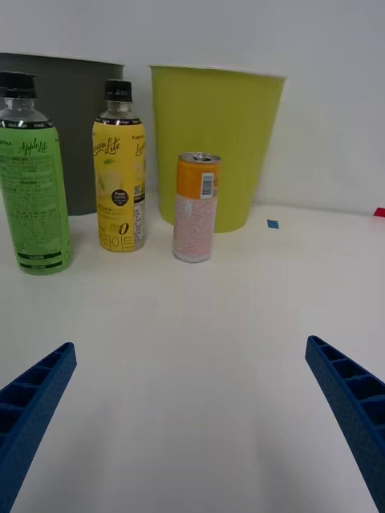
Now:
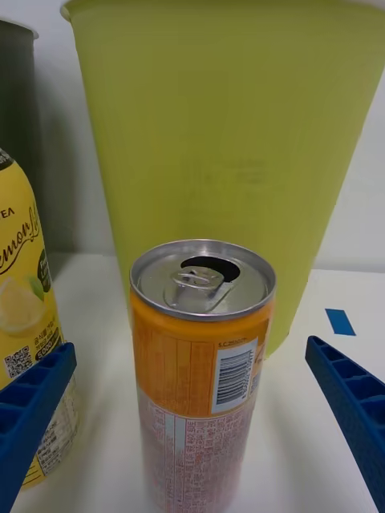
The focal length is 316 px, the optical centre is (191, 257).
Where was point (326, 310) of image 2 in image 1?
[267, 220]
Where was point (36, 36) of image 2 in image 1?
[121, 64]
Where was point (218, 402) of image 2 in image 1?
[202, 194]
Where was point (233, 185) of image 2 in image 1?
[214, 138]
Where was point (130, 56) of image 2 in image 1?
[178, 88]
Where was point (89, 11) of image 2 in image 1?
[164, 71]
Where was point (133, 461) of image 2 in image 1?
[168, 250]
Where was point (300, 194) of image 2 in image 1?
[241, 144]
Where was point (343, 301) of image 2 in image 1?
[276, 217]
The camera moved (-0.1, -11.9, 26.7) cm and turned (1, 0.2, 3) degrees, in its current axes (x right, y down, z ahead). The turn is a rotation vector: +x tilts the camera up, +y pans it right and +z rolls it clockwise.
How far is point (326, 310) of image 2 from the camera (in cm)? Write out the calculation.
In image 1: (267, 220)
Lens distortion: small
Without the rotation = (267, 220) rotated by (-1, -0.2, -3) degrees = (264, 222)
Disparity in y = 222 - 310 = -88 px
Pixels from centre = 222 - 257 = -35 px
Depth = (focal length · move down - pixels from centre · move ahead) / disparity = (316 · (-11.9) - (-35) · 26.7) / (-88) = (-3760.4 - (-934.5)) / (-88) = -2825.9 / (-88) = 32.1 cm
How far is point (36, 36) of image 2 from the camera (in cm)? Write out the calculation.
In image 1: (121, 64)
Lens distortion: small
Without the rotation = (121, 64) rotated by (-1, -0.2, -3) degrees = (111, 75)
Disparity in x = 111 - 36 = 75 px
Pixels from centre = 111 - 191 = -80 px
Depth = (focal length · move right - pixels from centre · move ahead) / disparity = (316 · (-0.1) - (-80) · 26.7) / 75 = (-31.6 - (-2136)) / 75 = 2104.4 / 75 = 28.1 cm
